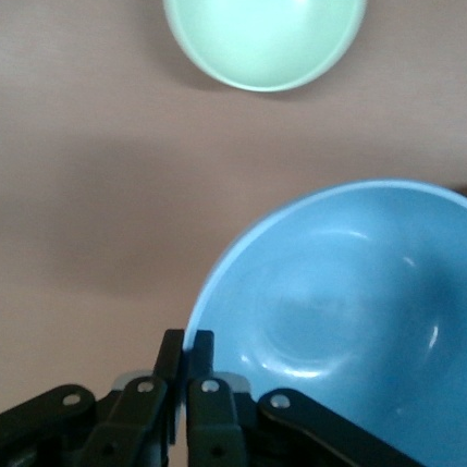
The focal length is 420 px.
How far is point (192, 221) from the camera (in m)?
0.378
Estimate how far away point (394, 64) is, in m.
0.352
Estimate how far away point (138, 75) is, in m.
0.347
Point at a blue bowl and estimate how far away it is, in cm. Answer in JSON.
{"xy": [381, 298], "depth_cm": 18.6}
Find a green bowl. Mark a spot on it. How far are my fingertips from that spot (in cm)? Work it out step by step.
Where the fingertips would meet: pixel (188, 369), depth: about 16.4 cm
Green bowl: pixel (266, 15), depth: about 33.1 cm
Forward = object depth - fingertip depth = 33.1 - 16.4 = 16.7 cm
Right of the fingertips: about 5.1 cm
Down from the fingertips: about -21.6 cm
Straight-line distance = sqrt(forward^2 + right^2 + down^2) = sqrt(16.7^2 + 5.1^2 + (-21.6)^2) = 27.8 cm
